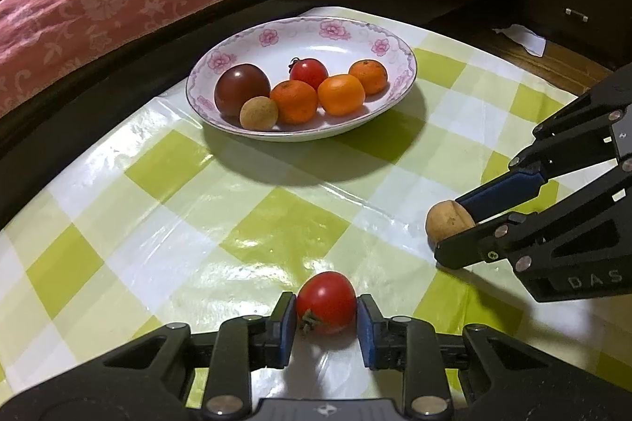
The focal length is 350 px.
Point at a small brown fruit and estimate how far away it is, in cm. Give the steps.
Pixel: (258, 112)
Opposite edges: (240, 113), (278, 113)
Size in pixels = 278 − 240 = 38 px
Physical size ≈ 2.5 cm
Distance from the camera = focal length × physical size ÷ size in pixels = 350 × 2.5 ÷ 38 = 23.0 cm
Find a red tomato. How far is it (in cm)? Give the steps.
Pixel: (326, 302)
Opposite edges: (326, 271), (326, 333)
Size in pixels = 333 − 271 = 62 px
Physical size ≈ 2.8 cm
Distance from the camera = focal length × physical size ÷ size in pixels = 350 × 2.8 ÷ 62 = 15.8 cm
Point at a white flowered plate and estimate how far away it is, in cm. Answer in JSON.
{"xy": [352, 37], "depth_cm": 30.0}
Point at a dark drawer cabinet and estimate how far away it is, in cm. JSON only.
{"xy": [576, 23], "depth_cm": 89.9}
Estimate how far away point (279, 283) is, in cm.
18.3
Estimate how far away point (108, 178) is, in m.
0.233
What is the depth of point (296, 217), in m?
0.209
